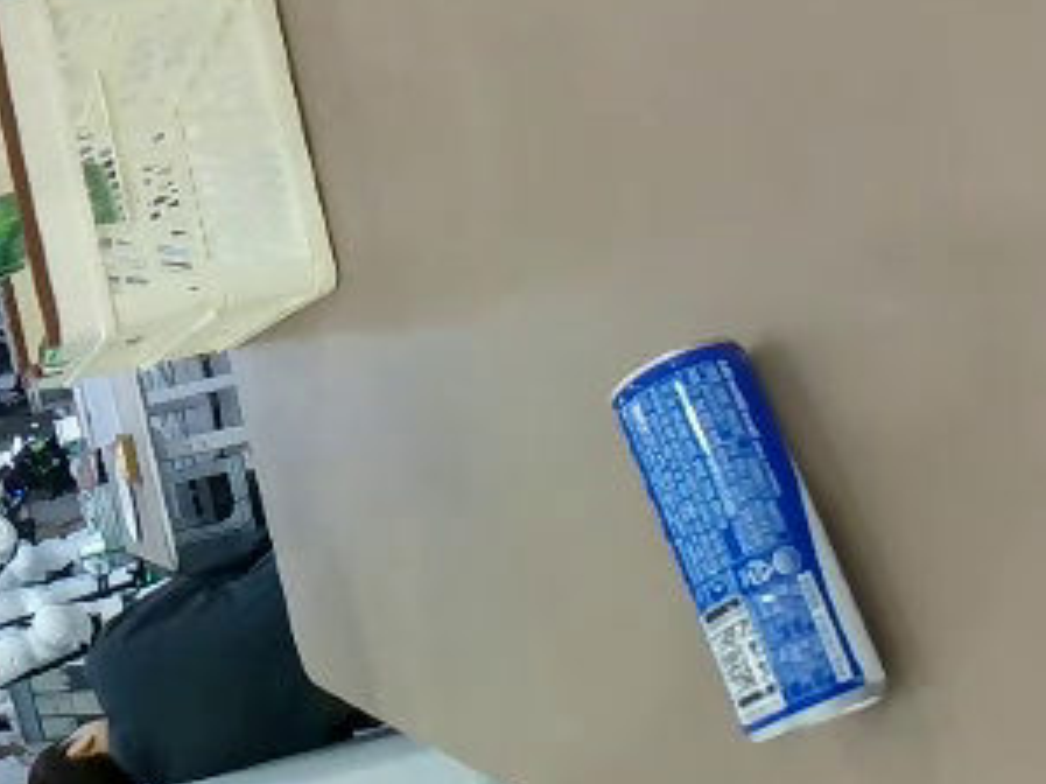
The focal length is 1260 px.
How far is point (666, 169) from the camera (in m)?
0.47
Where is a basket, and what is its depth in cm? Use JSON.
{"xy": [155, 99], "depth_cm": 81.4}
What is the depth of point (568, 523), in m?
0.62
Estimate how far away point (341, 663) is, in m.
1.11
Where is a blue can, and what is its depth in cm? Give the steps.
Location: (785, 624)
Edges: (675, 355), (820, 719)
Apparent size = √((820 - 675)² + (719 - 355)²) = 392 px
Real size ≈ 13.1 cm
Distance = focal length · real size / apparent size = 1260 · 13.1 / 392 = 42.1 cm
